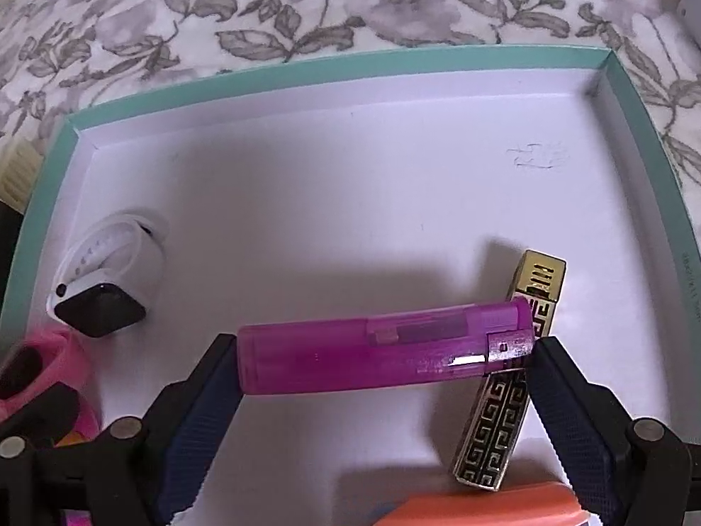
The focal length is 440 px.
Prompt: Before I pick it up, is the translucent purple plastic lighter located at (470, 341) wider than 3.3 cm?
Response: No.

Prompt: Please identify which of the white watch and the patterned gold lighter located at (486, 446) is nearest the camera.
Response: The patterned gold lighter.

Prompt: What's the spatial distance between the translucent purple plastic lighter located at (470, 341) and the white watch located at (104, 290)?
Response: 13.3 cm.

